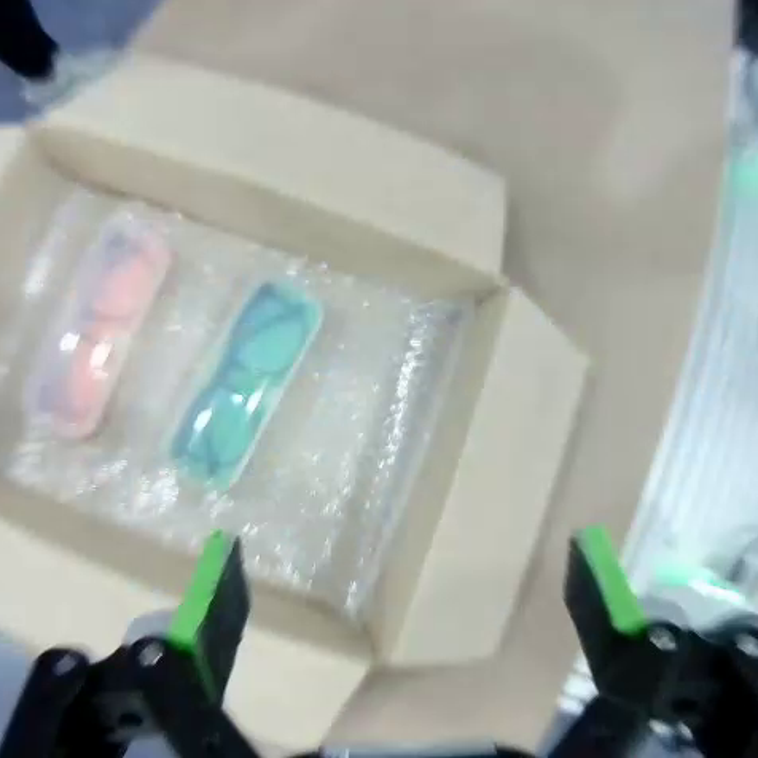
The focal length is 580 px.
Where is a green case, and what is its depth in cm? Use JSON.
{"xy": [242, 381], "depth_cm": 40.0}
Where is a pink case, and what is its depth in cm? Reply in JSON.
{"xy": [97, 332], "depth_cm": 40.9}
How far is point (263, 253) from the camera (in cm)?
43.7
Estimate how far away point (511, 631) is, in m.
0.435
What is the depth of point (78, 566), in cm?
30.6
